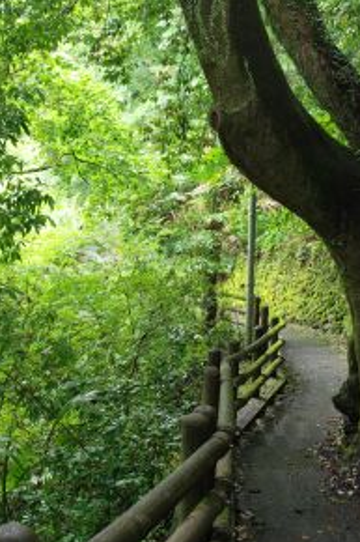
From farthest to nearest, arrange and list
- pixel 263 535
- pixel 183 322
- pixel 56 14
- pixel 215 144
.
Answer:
pixel 215 144 → pixel 183 322 → pixel 56 14 → pixel 263 535

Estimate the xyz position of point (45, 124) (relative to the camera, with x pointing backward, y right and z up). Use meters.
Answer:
(-8.92, -1.76, 1.92)

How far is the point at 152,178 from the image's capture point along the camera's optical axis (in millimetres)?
11085

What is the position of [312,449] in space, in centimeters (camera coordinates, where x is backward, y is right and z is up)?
(-811, 148, -195)

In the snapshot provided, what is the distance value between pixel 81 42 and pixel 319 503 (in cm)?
698

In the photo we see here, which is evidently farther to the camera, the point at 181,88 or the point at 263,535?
the point at 181,88

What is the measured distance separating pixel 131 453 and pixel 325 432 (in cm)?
376

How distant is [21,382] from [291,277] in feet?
43.5

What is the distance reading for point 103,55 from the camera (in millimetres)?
9450

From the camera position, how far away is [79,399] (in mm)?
5611

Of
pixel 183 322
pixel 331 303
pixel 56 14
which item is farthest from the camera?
pixel 331 303

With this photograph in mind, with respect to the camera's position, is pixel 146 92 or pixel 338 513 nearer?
pixel 338 513

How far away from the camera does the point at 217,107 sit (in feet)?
18.1

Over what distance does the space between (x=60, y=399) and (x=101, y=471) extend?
0.69 m

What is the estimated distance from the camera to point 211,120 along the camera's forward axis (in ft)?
18.5

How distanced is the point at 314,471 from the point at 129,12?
21.2 feet

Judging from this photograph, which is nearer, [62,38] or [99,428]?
[99,428]

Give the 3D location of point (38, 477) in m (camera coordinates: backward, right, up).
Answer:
(-5.78, -1.12, -1.60)

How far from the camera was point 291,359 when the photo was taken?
544 inches

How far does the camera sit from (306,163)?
5.87 metres

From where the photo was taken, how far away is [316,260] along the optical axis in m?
17.3

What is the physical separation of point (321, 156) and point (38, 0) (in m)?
3.93

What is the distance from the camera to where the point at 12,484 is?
6169 millimetres
